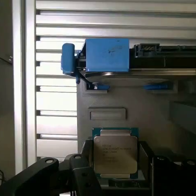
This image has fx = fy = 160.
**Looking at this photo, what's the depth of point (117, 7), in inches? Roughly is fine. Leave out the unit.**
10

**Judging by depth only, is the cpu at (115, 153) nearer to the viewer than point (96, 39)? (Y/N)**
N

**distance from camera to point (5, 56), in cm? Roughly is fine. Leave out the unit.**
106

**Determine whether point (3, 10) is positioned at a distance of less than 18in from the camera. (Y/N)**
N

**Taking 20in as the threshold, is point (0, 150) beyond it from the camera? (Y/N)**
Y

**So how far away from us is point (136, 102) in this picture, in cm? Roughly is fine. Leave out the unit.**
25

